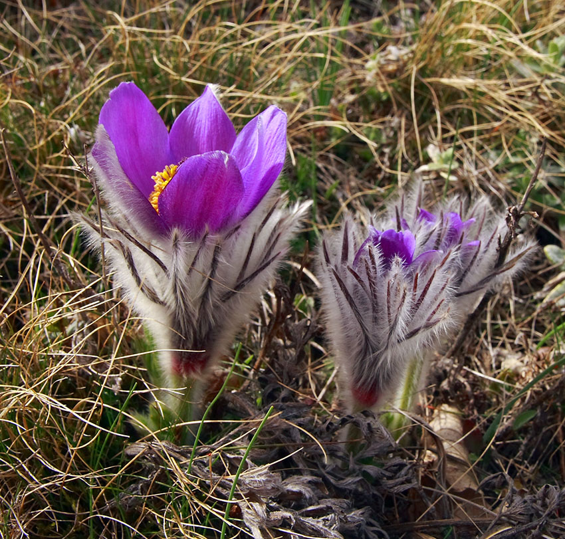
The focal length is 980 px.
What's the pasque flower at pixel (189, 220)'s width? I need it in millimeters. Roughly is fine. The true width of the pasque flower at pixel (189, 220) is 64 millimetres.
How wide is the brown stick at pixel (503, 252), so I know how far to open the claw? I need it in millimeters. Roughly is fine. The brown stick at pixel (503, 252) is approximately 3 millimetres in width.
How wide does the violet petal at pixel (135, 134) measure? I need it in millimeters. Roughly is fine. Edge to edge, the violet petal at pixel (135, 134) spans 17 millimetres.
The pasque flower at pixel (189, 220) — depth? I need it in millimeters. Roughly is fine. Looking through the camera, the pasque flower at pixel (189, 220) is about 277 millimetres away.
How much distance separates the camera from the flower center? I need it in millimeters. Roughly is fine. The z-distance from the camera to the flower center is 291 millimetres.
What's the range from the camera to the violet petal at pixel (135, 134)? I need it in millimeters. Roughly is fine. In this image, the depth of the violet petal at pixel (135, 134) is roughly 297 millimetres.
